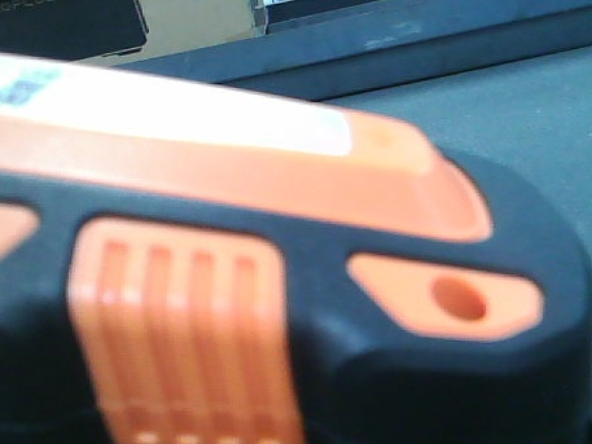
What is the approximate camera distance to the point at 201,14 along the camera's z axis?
0.694 meters

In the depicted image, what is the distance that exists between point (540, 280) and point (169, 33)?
2.261 feet

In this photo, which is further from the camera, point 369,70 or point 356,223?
point 369,70

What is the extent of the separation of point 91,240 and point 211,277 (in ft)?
0.040

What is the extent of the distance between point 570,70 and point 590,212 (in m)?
0.281

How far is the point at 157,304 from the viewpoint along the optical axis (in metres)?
0.061

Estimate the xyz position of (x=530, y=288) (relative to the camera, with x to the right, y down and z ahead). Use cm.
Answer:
(2.4, 0.7, 6.5)

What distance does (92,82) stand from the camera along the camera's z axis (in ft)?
0.288

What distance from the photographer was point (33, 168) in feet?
0.223

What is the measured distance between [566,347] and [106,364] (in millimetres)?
43

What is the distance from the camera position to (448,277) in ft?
0.215

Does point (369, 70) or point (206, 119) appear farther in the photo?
point (369, 70)

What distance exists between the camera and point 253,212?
6.8 centimetres

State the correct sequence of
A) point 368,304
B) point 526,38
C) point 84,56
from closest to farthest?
point 368,304, point 526,38, point 84,56

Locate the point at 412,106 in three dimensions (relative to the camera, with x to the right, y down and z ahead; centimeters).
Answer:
(11.1, -10.9, 60.7)

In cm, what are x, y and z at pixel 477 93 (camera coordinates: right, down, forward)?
(17.1, -12.1, 60.1)

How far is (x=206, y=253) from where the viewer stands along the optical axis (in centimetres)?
6.4

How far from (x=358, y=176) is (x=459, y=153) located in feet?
0.067

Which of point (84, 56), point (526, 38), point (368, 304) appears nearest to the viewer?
point (368, 304)

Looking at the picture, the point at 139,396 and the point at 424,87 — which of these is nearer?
the point at 139,396

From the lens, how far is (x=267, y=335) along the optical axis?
0.061 metres

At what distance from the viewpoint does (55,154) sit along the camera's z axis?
0.230 feet
